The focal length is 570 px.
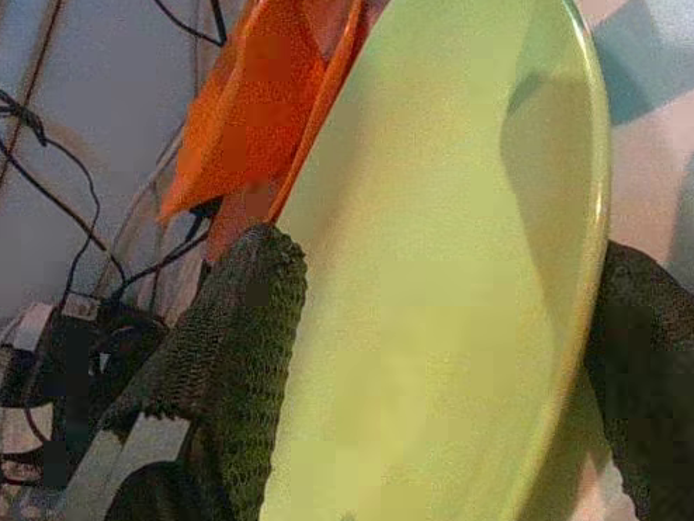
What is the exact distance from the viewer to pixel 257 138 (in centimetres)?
32.7

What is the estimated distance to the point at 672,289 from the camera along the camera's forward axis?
0.076 metres

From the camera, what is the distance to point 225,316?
0.250 feet

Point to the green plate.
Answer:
[451,254]

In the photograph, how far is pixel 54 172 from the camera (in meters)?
0.565

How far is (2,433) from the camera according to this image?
1.749 ft

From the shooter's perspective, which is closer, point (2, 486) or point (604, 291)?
point (604, 291)

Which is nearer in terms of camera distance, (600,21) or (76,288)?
(600,21)

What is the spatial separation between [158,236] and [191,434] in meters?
0.575

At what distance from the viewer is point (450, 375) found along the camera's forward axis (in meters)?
0.146

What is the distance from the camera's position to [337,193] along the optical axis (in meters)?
0.255

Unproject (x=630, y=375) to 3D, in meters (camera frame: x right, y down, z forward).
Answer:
(0.040, 0.016, 0.078)

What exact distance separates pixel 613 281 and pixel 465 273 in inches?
2.77

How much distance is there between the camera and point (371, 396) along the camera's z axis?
0.596 feet

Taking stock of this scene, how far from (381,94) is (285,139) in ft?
0.385

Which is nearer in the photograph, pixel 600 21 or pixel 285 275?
pixel 285 275

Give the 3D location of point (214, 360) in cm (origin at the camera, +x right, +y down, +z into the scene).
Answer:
(-1.6, 1.2, 7.0)
